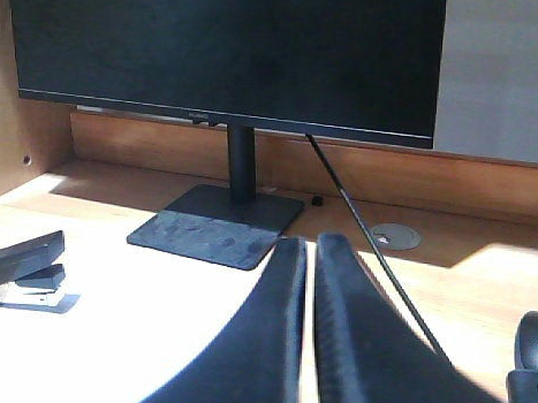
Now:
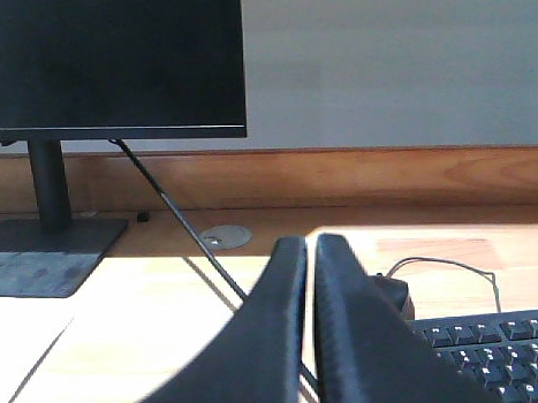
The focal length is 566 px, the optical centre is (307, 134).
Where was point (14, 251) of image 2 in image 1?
[207, 217]
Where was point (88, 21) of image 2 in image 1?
[295, 21]
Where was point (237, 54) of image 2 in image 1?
[435, 66]
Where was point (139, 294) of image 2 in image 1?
hidden
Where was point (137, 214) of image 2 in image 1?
[312, 197]
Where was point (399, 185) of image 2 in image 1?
out of view
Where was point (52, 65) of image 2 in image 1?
[258, 59]
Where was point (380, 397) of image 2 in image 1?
on the gripper
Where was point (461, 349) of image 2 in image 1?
out of view
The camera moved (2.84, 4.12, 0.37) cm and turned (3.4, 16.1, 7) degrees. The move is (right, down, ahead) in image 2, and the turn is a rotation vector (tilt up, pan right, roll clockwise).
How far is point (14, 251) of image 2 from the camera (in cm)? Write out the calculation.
Same point in image 1: (207, 217)
Lens distortion: small
Corrected for the turn = (207, 217) rotated by (-3.4, -16.1, -7) degrees = (42, 285)
Parallax in y = 285 - 251 = 34 px
Pixels from centre = 285 - 134 = 151 px
Depth = (focal length × move down - pixels from centre × move ahead) / parallax = (566 × 4.12 - 151 × 0.37) / 34 = (2331.92 - 55.87) / 34 = 2276.05 / 34 = 66.9 cm
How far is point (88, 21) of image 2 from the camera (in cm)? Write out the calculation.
Same point in image 1: (295, 21)
Lens distortion: small
Corrected for the turn = (295, 21) rotated by (-3.4, -16.1, -7) degrees = (119, 63)
Parallax in y = 63 - 21 = 42 px
Pixels from centre = 63 - 134 = -71 px
Depth = (focal length × move down - pixels from centre × move ahead) / parallax = (566 × 4.12 - (-71) × 0.37) / 42 = (2331.92 - (-26.27)) / 42 = 2358.19 / 42 = 56.1 cm
